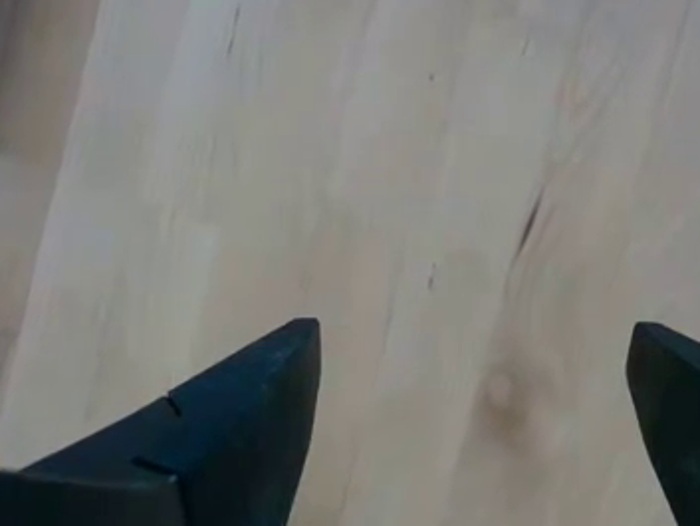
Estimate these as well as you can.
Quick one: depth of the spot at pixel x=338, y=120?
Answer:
0.313m
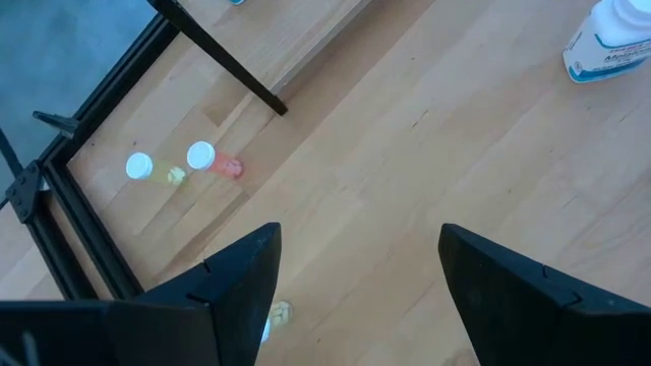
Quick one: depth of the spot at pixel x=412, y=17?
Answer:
0.334m
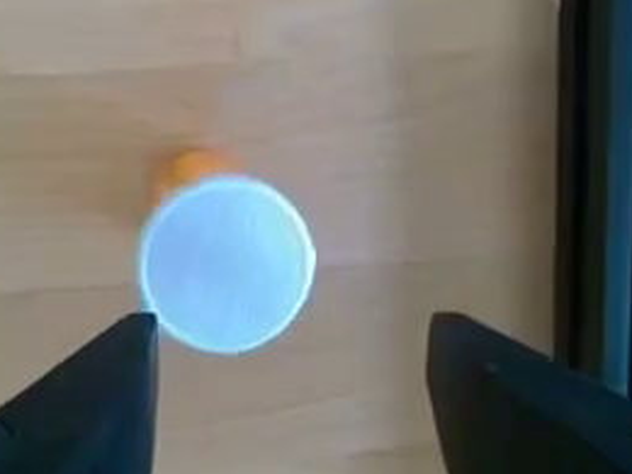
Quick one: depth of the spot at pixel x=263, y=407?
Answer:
0.190m
